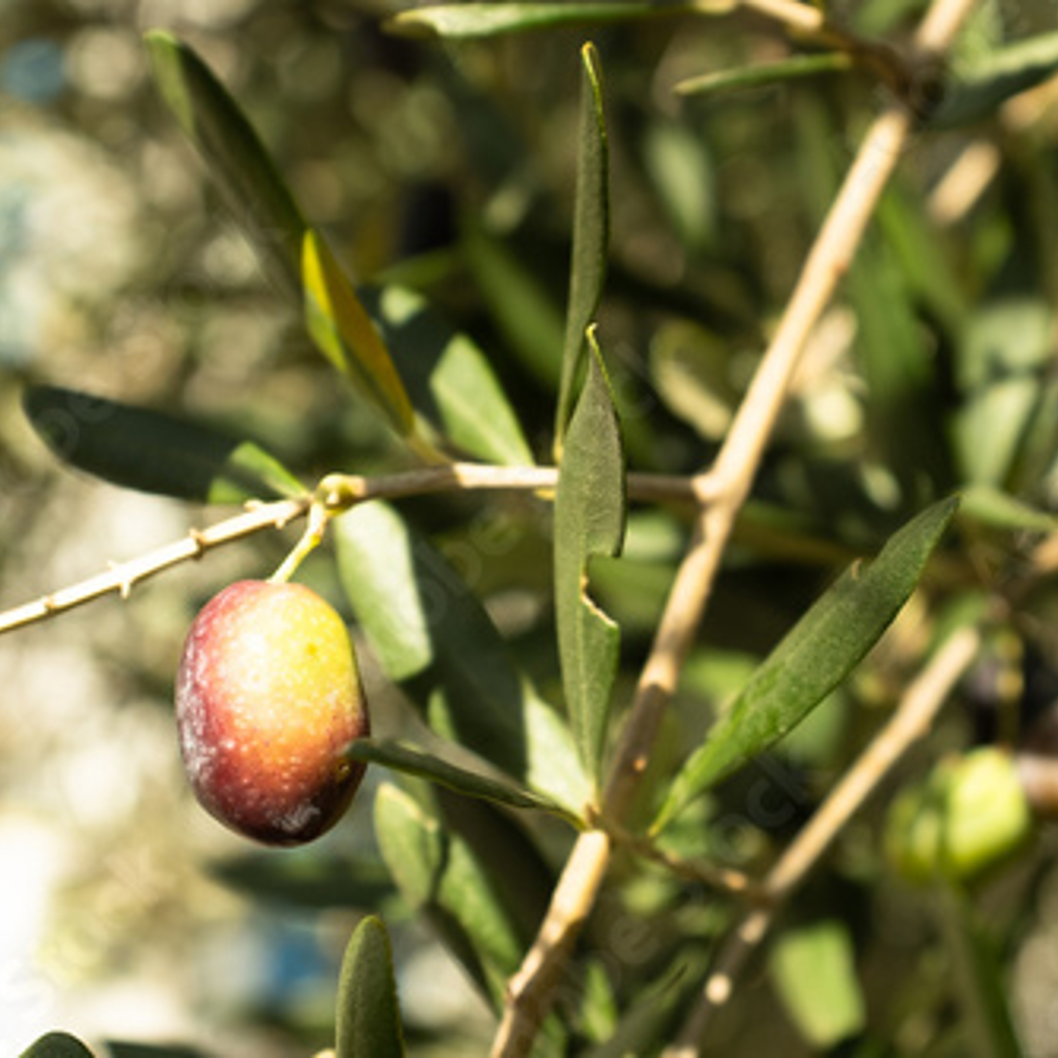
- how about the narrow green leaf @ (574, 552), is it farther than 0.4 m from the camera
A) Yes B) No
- B
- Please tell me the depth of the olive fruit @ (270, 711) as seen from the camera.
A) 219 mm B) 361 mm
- A
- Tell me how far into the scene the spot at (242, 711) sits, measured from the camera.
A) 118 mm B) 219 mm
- B
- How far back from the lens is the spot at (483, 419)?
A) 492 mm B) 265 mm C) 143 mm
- B
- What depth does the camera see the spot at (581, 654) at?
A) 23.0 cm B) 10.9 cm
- A
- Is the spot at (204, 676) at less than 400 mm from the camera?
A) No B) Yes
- B
